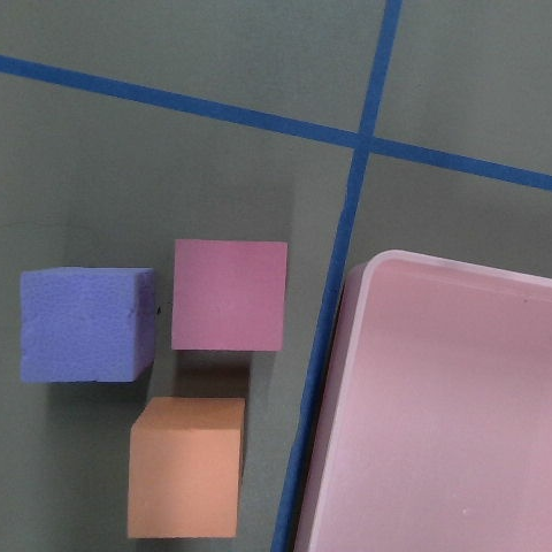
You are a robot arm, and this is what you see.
Were the pink cube at pixel 228,282 swapped with the purple cube at pixel 87,330, would the pink cube at pixel 228,282 move toward the left side of the frame?
=> Yes.
Dragging a cursor across the photo from the right edge to the left edge, which would it pass first, the orange cube at pixel 184,439 or the purple cube at pixel 87,330?
=> The orange cube.
